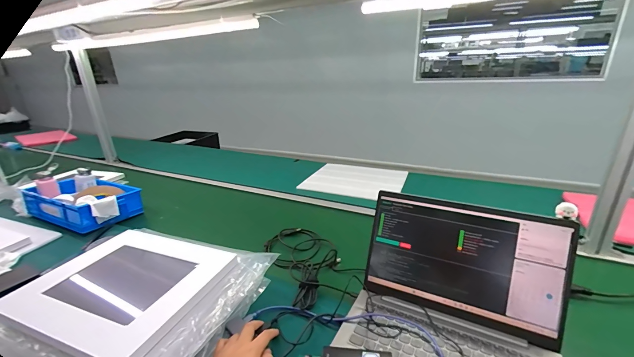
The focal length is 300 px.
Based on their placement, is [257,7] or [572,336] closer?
[572,336]

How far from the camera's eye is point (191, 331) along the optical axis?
0.459 metres

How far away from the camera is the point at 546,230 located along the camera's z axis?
0.476m

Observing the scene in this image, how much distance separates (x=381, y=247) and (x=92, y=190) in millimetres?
1083

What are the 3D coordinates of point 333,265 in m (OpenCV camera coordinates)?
(0.039, 0.209, 0.710)

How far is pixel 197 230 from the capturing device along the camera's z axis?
1.127 m

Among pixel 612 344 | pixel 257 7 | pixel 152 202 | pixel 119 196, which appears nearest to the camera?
pixel 612 344

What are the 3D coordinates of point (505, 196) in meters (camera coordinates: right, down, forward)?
(0.707, 0.069, 1.110)

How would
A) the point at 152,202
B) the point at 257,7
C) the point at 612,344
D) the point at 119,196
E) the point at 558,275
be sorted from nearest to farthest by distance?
1. the point at 558,275
2. the point at 612,344
3. the point at 257,7
4. the point at 119,196
5. the point at 152,202

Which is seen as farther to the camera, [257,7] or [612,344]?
[257,7]

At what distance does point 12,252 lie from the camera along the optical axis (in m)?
0.861

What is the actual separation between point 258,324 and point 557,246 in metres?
0.512

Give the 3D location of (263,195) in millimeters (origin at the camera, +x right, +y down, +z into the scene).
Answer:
(-212, 68, 1182)

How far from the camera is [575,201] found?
972 mm

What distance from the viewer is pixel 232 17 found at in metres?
0.889

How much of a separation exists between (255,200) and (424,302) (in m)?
0.779

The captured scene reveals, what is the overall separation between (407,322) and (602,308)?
39.5cm

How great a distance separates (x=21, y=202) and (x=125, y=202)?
1.554ft

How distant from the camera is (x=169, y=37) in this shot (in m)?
1.498

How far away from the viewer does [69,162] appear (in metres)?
2.164

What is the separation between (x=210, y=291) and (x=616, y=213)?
0.891m

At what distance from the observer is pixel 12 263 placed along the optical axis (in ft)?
2.716

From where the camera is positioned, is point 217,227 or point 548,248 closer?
point 548,248
